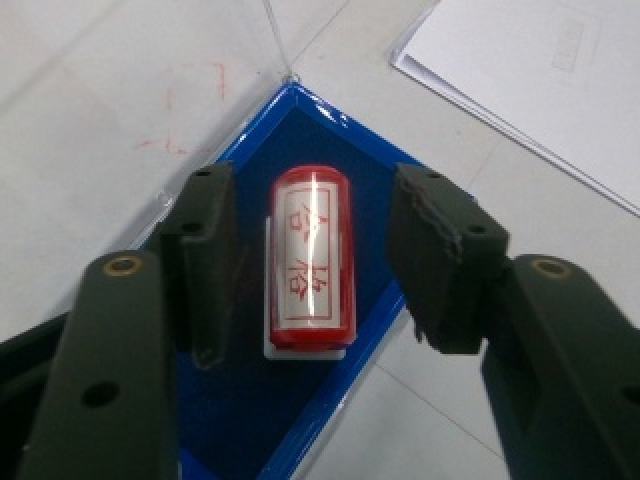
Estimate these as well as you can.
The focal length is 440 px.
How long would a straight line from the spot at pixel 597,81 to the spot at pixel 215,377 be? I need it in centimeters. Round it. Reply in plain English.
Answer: The spot at pixel 597,81 and the spot at pixel 215,377 are 20 centimetres apart.
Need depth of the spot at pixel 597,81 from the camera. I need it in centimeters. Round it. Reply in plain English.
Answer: The photo places the spot at pixel 597,81 at a depth of 20 centimetres.
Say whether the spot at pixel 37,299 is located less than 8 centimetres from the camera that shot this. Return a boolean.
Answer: False
